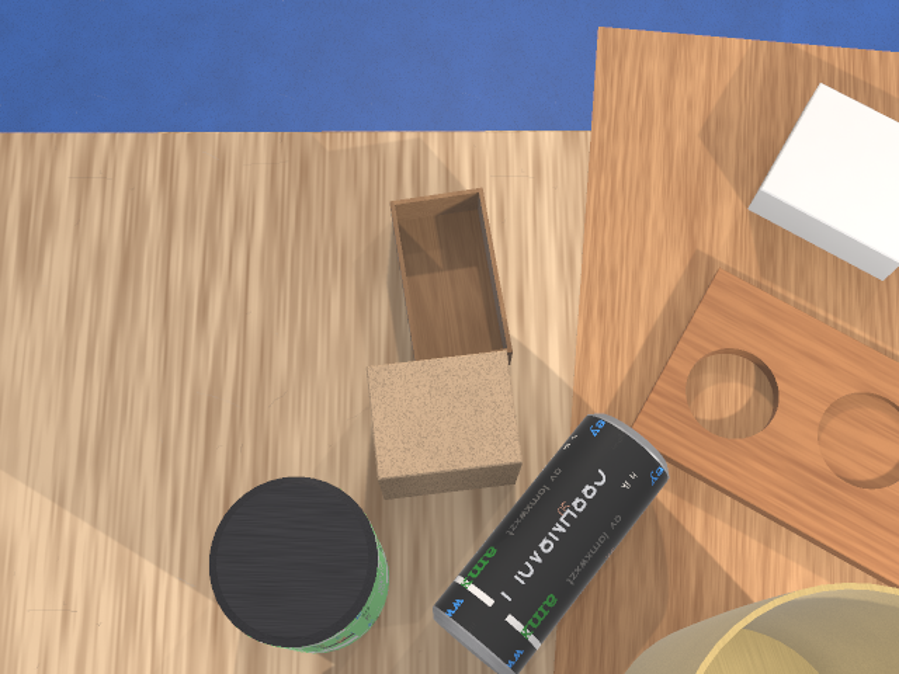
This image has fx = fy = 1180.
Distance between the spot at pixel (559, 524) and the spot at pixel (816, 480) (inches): 5.9
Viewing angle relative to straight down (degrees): 16
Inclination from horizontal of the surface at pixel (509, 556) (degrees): 27
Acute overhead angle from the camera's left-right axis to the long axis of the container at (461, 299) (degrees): 81
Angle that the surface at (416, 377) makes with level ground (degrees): 0
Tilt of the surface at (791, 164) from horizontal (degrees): 0
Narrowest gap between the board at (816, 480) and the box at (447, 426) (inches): 2.5
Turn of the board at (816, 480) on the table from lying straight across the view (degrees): 30
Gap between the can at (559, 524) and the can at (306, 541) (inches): 1.0
